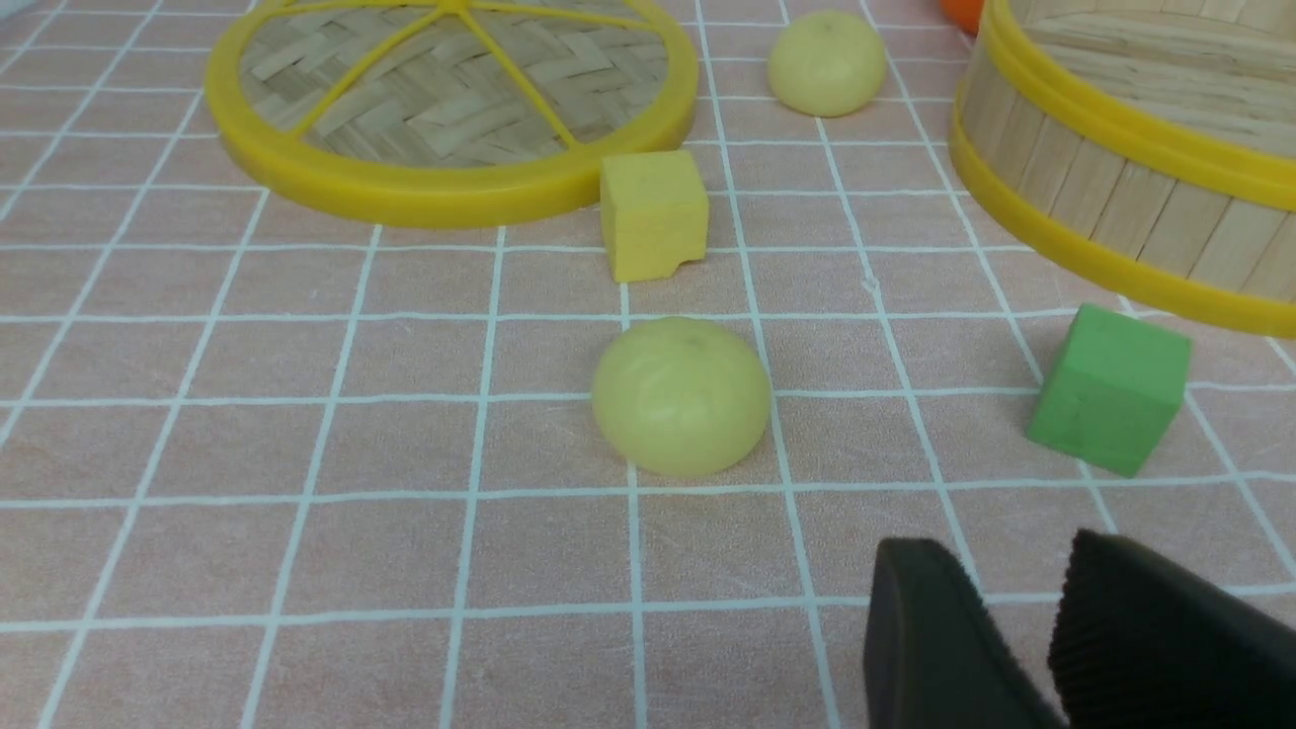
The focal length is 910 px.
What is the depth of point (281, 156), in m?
0.358
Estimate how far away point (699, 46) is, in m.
0.479
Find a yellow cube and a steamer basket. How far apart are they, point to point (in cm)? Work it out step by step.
Yellow cube: at (654, 190), depth ≈ 33.1 cm
Steamer basket: at (425, 112), depth ≈ 37.5 cm
Gap in the image plane ≈ 10.2 cm
Depth gap = 37.5 - 33.1 = 4.4 cm
Straight-line distance = √(gap in the image plane² + depth gap²) = √(10.2² + 4.4²) = 11.1 cm
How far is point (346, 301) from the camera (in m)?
0.330
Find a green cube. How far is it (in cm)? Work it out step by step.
Pixel: (1109, 406)
Edge pixels: (1086, 461), (1142, 321)
Apparent span = √((1142 - 1086)² + (461 - 321)²) = 151 px
Actual span ≈ 4.8 cm
Distance from the camera = focal length · actual span / apparent span = 910 · 4.8 / 151 = 28.9 cm
